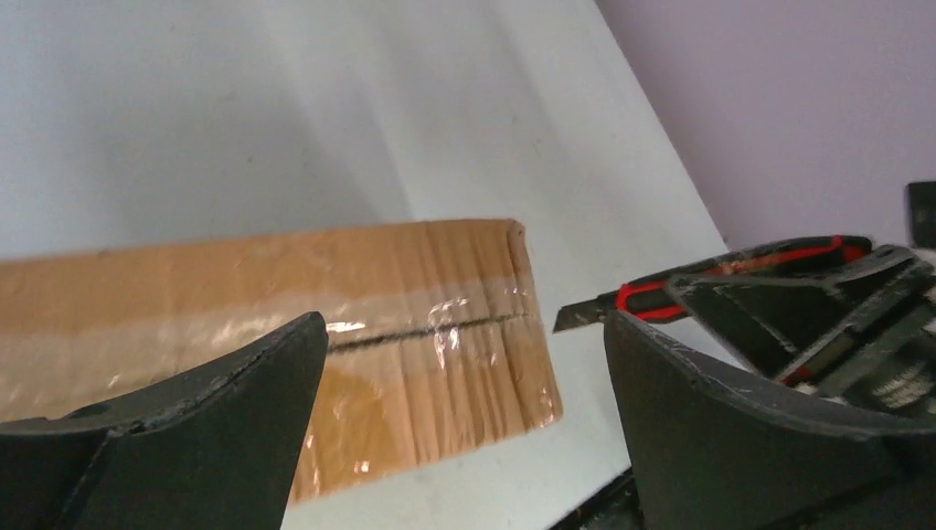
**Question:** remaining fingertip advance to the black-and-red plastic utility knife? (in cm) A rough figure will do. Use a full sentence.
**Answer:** Depth-wise, along the approach, the black-and-red plastic utility knife lies in front of the fingers by 10cm.

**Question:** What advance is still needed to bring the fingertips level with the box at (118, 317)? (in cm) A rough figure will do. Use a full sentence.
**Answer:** To be level with the box, the gripper must still advance 4cm.

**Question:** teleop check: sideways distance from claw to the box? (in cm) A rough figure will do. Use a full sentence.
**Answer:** In the left-right direction, the box is displaced from the claw by 16cm to the left.

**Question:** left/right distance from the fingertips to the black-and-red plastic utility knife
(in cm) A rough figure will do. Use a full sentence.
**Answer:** With respect to the gripper tips, the lateral displacement of the black-and-red plastic utility knife is 20cm to the right.

